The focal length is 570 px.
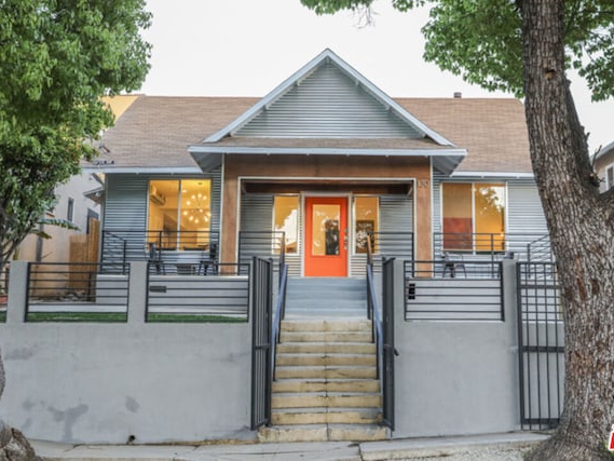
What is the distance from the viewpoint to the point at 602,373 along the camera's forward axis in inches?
227

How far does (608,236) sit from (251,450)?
4.97m

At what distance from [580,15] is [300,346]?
701 cm

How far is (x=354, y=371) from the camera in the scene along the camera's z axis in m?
8.74

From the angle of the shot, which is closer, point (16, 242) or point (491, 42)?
point (491, 42)

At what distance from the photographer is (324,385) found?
8505mm

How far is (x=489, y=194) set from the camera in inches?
638

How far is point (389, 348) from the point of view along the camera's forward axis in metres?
7.61

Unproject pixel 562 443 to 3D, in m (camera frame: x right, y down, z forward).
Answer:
(2.67, 2.22, 5.90)

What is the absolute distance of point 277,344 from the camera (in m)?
9.30

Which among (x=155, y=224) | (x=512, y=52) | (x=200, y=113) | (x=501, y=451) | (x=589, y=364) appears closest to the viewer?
(x=589, y=364)

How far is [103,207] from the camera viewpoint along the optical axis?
53.0 feet

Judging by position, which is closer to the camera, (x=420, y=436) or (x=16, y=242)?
(x=420, y=436)

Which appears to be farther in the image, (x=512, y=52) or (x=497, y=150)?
(x=497, y=150)

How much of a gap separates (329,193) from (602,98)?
7271 mm

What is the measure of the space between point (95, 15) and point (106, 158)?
7.80 meters

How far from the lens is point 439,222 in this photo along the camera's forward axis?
1592cm

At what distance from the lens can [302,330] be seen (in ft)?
32.3

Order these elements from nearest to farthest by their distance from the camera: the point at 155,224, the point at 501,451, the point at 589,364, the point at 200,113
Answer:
1. the point at 589,364
2. the point at 501,451
3. the point at 155,224
4. the point at 200,113

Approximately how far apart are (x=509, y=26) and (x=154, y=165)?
1001cm

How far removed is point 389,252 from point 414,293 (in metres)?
3.50

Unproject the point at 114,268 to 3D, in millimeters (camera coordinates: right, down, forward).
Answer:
(-5129, 1009, 15255)

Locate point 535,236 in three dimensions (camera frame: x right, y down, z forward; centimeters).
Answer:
(643, 18, 1588)
